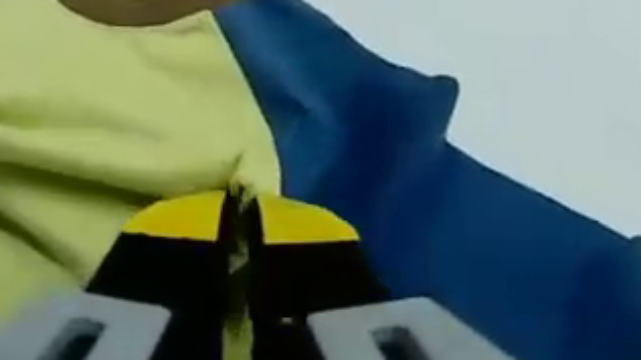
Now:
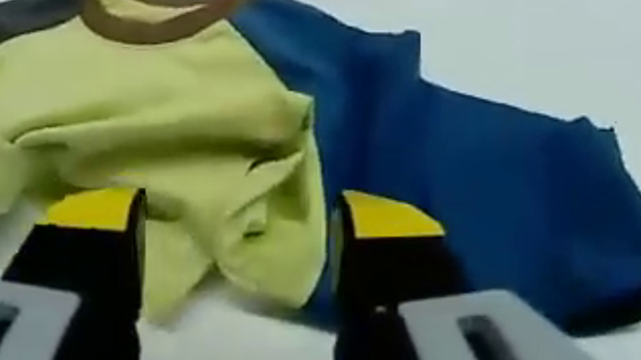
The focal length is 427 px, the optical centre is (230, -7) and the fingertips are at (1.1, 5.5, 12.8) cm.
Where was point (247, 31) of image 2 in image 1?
[232, 31]
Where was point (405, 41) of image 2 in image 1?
[437, 88]
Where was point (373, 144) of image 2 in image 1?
[373, 220]
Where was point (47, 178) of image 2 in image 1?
out of view
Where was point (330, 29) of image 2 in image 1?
[340, 49]
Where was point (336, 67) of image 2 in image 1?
[334, 105]
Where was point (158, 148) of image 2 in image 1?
[71, 173]
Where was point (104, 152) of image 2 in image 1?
out of view
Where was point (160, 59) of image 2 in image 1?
[120, 48]
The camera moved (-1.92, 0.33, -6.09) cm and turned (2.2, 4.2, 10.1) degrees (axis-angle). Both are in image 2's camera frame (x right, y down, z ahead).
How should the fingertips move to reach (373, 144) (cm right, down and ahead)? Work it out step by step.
In image 1: (373, 220)
Lens distortion: too large to triangulate
Depth ≈ 18.1 cm
Right of the camera ≈ 6.6 cm
Down from the camera ≈ 7.0 cm
From the fingertips = (right, down, depth) - fingertips = (6.6, 7.0, 18.1) - (1.1, 5.5, 12.8) = (5.5, 1.5, 5.3) cm
If I closed now, would that point be between the fingertips? no
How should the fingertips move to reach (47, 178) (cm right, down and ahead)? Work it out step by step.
In image 1: out of view, so can't triangulate
Depth ≈ 17.4 cm
Right of the camera ≈ -8.6 cm
Down from the camera ≈ 8.7 cm
From the fingertips = (right, down, depth) - fingertips = (-8.6, 8.7, 17.4) - (1.1, 5.5, 12.8) = (-9.7, 3.2, 4.6) cm
If I closed now, would that point be between the fingertips? no
